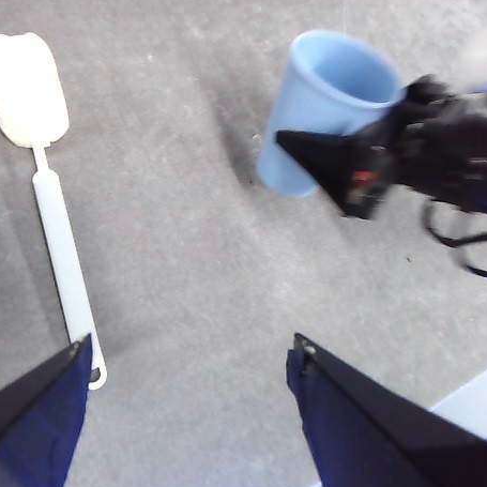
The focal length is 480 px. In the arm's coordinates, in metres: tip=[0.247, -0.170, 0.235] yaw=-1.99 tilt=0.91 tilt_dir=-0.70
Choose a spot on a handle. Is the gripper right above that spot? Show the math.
Handle: at (80, 324)
Spot straight below the gripper: (79, 453)
Gap right in the image ≈ -0.010 m
Gap up in the image ≈ 0.081 m
Image right, in the arm's axes = (cos(yaw), sin(yaw)) = (cos(-1.99), sin(-1.99)) = (-0.407, -0.913)
Image up, in the arm's axes = (-sin(yaw), cos(yaw)) = (0.913, -0.407)
Move = gap right × image right + gap up × image up = -0.010 × (-0.407, -0.913) + 0.081 × (0.913, -0.407) = (0.078, -0.024) m
New position = tip + move = (0.247, -0.170) + (0.078, -0.024) = (0.325, -0.194) m
Length of the move = √(0.078² + (-0.024)²) = 0.082 m
Lined up (within 0.02 m)? 0.082 ≥ 0.02, so no
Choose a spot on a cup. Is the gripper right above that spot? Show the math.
Cup: at (314, 97)
Spot straight below the gripper: (79, 453)
Gap right in the image ≈ 0.121 m
Gap up in the image ≈ 0.219 m
Image right, in the arm's axes = (cos(yaw), sin(yaw)) = (cos(-1.99), sin(-1.99)) = (-0.407, -0.913)
Image up, in the arm's axes = (-sin(yaw), cos(yaw)) = (0.913, -0.407)
Move = gap right × image right + gap up × image up = 0.121 × (-0.407, -0.913) + 0.219 × (0.913, -0.407) = (0.151, -0.200) m
New position = tip + move = (0.247, -0.170) + (0.151, -0.200) = (0.398, -0.370) m
Length of the move = √(0.151² + (-0.200)²) = 0.251 m
Lined up (within 0.02 m)? 0.251 ≥ 0.02, so no
